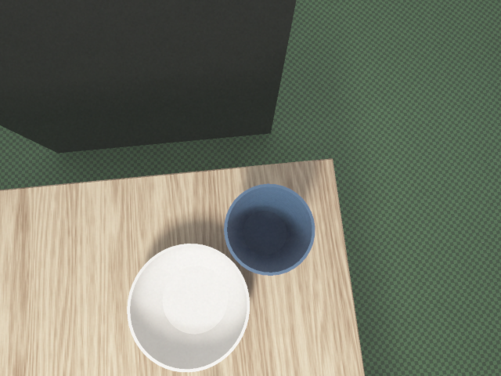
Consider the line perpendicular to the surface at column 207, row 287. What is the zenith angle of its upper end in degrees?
0
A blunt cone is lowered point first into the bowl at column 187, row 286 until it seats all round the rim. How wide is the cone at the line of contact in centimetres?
13
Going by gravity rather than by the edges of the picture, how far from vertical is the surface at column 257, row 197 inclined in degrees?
8
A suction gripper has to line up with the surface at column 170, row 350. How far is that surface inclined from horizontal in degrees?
60
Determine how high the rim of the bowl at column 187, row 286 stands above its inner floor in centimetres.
4
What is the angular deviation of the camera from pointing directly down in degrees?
10
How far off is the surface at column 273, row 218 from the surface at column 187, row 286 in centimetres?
14
